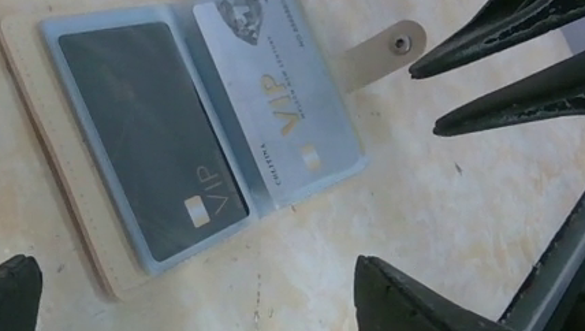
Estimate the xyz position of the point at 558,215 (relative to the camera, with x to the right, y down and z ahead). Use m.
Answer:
(0.191, 0.037, 0.466)

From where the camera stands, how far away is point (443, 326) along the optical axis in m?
0.102

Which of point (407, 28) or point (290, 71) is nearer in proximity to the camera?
point (290, 71)

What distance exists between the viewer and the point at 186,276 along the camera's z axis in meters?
0.216

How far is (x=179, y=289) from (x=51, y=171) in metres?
0.063

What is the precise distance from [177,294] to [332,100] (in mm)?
115

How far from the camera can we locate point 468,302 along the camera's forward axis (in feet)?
1.136

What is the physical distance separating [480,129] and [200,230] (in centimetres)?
10.5

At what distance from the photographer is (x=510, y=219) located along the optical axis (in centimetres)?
41.2

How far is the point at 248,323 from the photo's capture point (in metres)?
0.231

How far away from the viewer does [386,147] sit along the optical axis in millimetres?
336

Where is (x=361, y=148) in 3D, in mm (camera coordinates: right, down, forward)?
(30, -8, 282)

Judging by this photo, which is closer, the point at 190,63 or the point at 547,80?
the point at 547,80

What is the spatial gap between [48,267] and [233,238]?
0.080 meters

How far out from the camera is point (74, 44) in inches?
7.83

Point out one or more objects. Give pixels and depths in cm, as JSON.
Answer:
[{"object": "open folder", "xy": [73, 157], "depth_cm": 19.1}]

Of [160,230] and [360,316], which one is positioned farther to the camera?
[160,230]

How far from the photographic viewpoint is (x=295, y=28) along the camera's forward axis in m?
0.271
